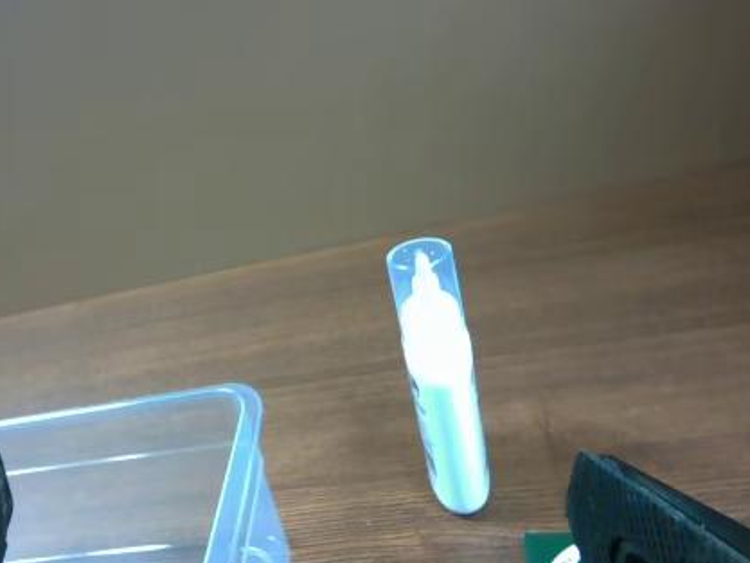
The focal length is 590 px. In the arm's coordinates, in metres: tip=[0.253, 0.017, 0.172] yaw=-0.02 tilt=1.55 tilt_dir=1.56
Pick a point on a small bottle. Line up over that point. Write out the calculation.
Small bottle: at (423, 272)
Going straight down, the gripper lands: below the picture
Offset right in the picture: about 0.040 m
Offset up in the picture: about 0.163 m
Picture right, in the arm's axes = (cos(yaw), sin(yaw)) = (cos(-0.02), sin(-0.02)) = (1.000, -0.020)
Picture up, in the arm's axes = (-sin(yaw), cos(yaw)) = (0.020, 1.000)
Move = offset right * picture right + offset up * picture up = 0.040 * (1.000, -0.020) + 0.163 * (0.020, 1.000) = (0.043, 0.162) m
Goal = tip + move = (0.253, 0.017) + (0.043, 0.162) = (0.296, 0.179) m
Length of the move = sqrt(0.043^2 + 0.162^2) = 0.168 m
Lined up to begin with (within 0.02 m)? 0.168 >= 0.02, so no
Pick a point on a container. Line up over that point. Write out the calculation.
Container: at (142, 500)
Going straight down, the gripper lands: below the picture
Offset right in the picture: about -0.133 m
Offset up in the picture: about 0.160 m
Picture right, in the arm's axes = (cos(yaw), sin(yaw)) = (cos(-0.02), sin(-0.02)) = (1.000, -0.020)
Picture up, in the arm's axes = (-sin(yaw), cos(yaw)) = (0.020, 1.000)
Move = offset right * picture right + offset up * picture up = -0.133 * (1.000, -0.020) + 0.160 * (0.020, 1.000) = (-0.130, 0.163) m
Goal = tip + move = (0.253, 0.017) + (-0.130, 0.163) = (0.123, 0.180) m
Length of the move = sqrt((-0.130)^2 + 0.163^2) = 0.208 m
Lined up to begin with (within 0.02 m)? 0.208 >= 0.02, so no
